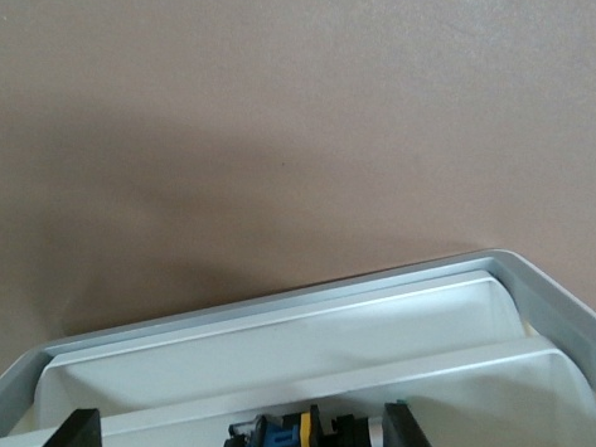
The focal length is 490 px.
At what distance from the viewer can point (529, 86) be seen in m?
0.240

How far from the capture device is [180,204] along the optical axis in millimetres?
261

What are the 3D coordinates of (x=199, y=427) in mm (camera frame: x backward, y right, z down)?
(-193, -40, 82)

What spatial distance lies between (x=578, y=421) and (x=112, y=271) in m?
0.231

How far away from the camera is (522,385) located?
0.606 ft

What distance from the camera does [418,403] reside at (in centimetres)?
18.8

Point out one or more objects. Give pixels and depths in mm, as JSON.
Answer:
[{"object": "drawer", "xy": [285, 346], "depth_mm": 259}]

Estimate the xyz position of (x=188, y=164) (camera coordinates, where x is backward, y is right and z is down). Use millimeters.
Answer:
(-254, -57, -31)

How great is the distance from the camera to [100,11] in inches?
9.12

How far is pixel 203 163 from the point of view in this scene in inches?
9.99

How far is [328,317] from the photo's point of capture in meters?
0.255

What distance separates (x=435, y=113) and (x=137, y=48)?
15.0 centimetres

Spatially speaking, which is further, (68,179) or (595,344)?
(68,179)

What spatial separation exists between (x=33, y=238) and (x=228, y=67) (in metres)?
0.146

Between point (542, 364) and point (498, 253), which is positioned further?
point (498, 253)

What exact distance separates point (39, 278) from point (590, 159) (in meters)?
0.304

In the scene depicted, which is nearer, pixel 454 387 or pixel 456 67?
pixel 454 387

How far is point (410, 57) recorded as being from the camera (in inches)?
9.33
